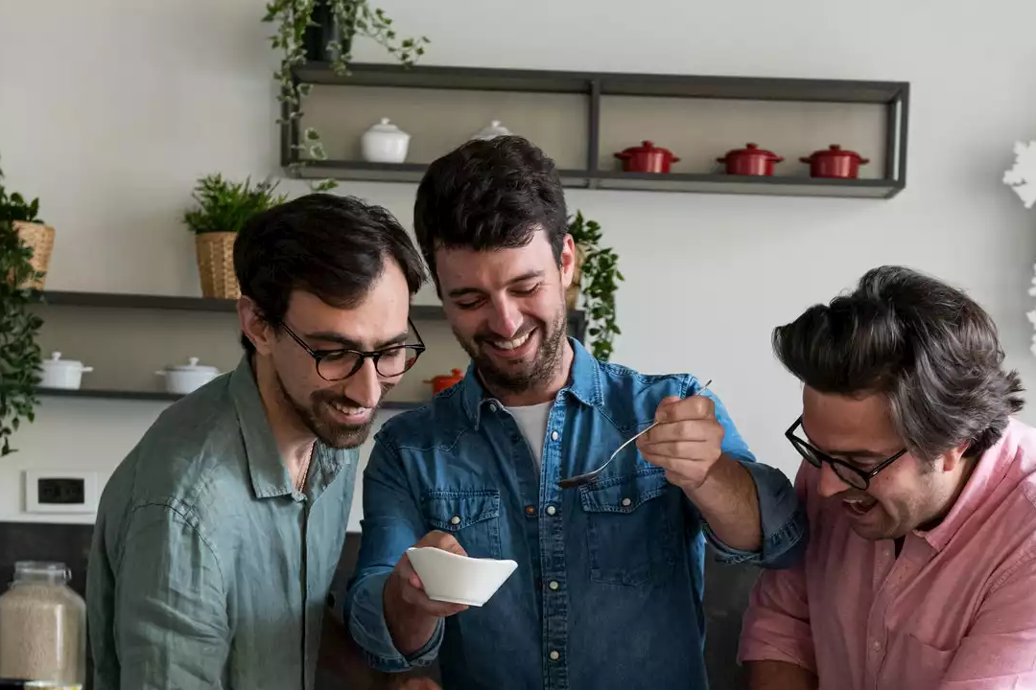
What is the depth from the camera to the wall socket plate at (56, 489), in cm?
354.1
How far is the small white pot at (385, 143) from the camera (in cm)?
334.4
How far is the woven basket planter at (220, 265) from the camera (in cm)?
333.8
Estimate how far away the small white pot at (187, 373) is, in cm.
334.0
